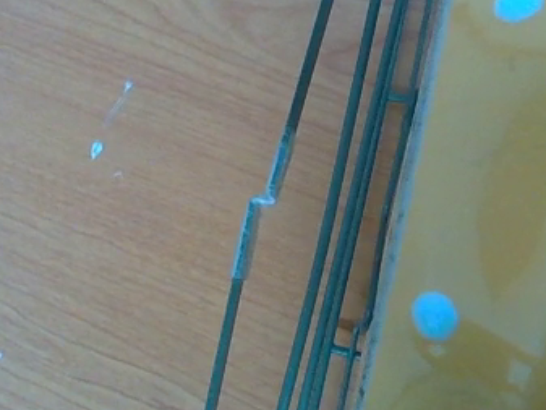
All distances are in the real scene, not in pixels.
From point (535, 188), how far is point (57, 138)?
26.1cm

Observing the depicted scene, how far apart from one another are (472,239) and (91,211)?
0.240 m

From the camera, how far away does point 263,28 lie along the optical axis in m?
0.294

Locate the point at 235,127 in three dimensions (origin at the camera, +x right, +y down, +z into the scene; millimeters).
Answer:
(-18, -36, 292)

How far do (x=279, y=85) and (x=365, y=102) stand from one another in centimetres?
4.0

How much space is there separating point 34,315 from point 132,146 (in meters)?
0.092

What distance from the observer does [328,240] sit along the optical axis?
27.9 centimetres

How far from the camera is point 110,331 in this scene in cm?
29.1

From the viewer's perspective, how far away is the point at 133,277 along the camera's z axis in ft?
0.958

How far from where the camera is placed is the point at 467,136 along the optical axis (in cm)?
8.7

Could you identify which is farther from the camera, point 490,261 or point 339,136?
point 339,136

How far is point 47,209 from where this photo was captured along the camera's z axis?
300 millimetres

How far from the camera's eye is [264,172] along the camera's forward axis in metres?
0.288

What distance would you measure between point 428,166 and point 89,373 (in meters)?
0.242

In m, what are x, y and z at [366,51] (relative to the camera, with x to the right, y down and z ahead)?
(0.042, -0.070, 0.285)

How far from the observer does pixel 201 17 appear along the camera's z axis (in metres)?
0.298

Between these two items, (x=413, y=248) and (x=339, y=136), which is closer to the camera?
(x=413, y=248)

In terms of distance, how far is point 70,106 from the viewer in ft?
0.993

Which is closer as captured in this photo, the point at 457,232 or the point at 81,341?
the point at 457,232

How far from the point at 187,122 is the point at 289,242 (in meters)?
0.073

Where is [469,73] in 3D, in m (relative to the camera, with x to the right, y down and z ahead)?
(0.027, -0.018, 0.088)
